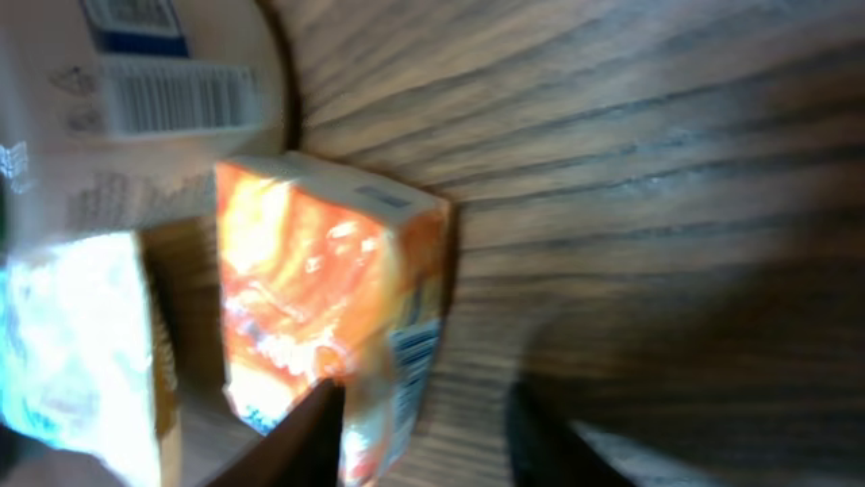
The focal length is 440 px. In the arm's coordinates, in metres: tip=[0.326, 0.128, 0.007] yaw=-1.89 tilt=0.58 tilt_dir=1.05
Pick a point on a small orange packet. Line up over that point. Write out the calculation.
Small orange packet: at (331, 232)
Going straight down, the gripper lands at: (464, 365)
Offset right in the picture ≈ -0.015 m
Offset up in the picture ≈ 0.039 m
Picture right, in the arm's axes = (cos(yaw), sin(yaw)) = (cos(-1.89), sin(-1.89)) = (-0.314, -0.949)
Picture up, in the arm's axes = (-sin(yaw), cos(yaw)) = (0.949, -0.314)
Move = offset right × picture right + offset up × picture up = -0.015 × (-0.314, -0.949) + 0.039 × (0.949, -0.314) = (0.042, 0.002) m
New position = tip + move = (0.326, 0.128) + (0.042, 0.002) = (0.368, 0.130) m
Distance to move = √(0.042² + 0.002²) = 0.042 m
Lined up already (within 0.02 m)? 0.042 ≥ 0.02, so no
